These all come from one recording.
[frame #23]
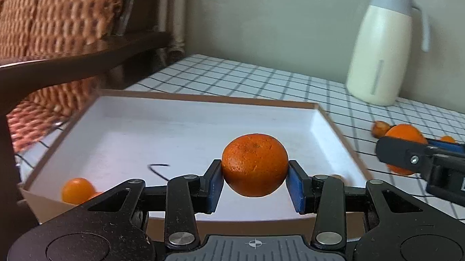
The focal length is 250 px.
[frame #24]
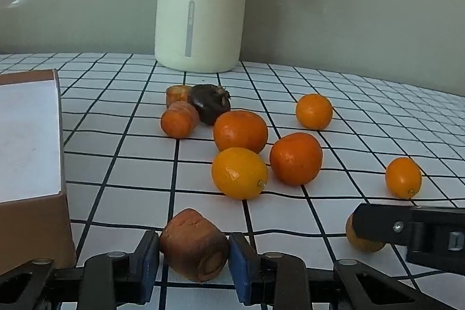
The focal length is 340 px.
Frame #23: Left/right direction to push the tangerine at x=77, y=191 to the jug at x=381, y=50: right.
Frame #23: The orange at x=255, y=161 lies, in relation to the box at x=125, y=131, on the right side of it in the image.
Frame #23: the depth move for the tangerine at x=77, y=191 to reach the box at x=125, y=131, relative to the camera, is farther
